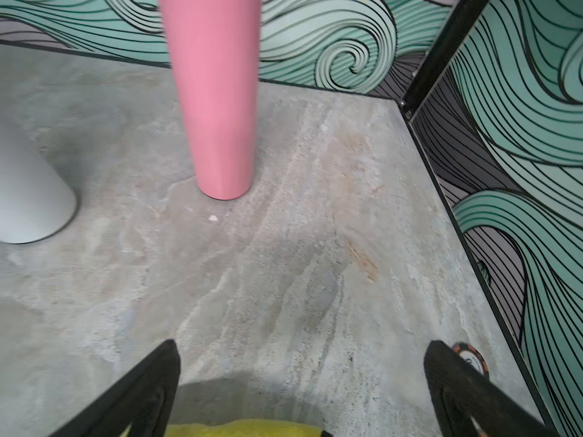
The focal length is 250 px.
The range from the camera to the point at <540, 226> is 294 millimetres.
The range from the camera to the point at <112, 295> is 217 millimetres.
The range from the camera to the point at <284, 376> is 212 millimetres.
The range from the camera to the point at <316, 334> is 234 millimetres.
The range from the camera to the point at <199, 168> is 259 millimetres.
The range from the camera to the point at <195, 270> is 241 millimetres.
